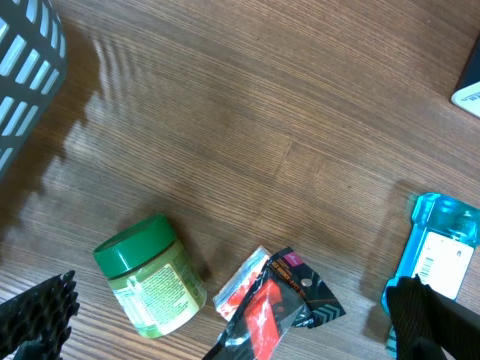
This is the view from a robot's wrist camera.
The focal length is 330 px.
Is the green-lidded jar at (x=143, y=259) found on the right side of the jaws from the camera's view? No.
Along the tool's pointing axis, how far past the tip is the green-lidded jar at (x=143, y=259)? 12.2 cm.
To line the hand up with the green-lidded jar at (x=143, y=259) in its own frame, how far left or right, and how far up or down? 6.6 cm to the left; 8.8 cm down.
